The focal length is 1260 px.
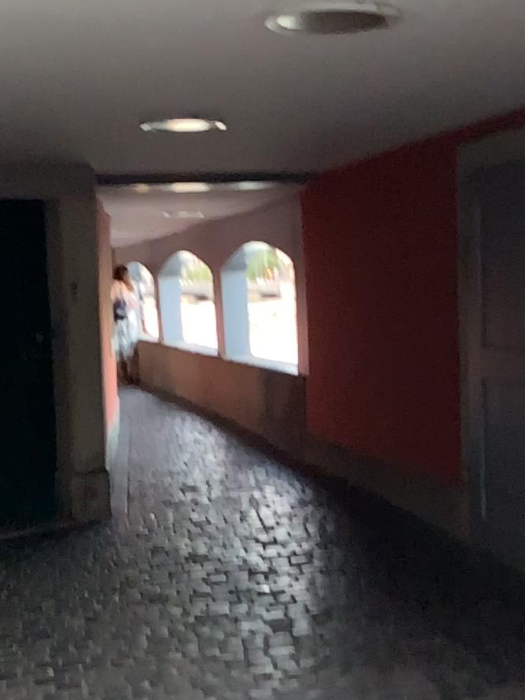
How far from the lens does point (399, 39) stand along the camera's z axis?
401 centimetres

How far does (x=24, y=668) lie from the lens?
4.64 meters

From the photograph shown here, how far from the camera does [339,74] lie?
4.63 metres

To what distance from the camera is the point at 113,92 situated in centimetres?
476

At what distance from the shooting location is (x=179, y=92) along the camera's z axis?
4.86 m
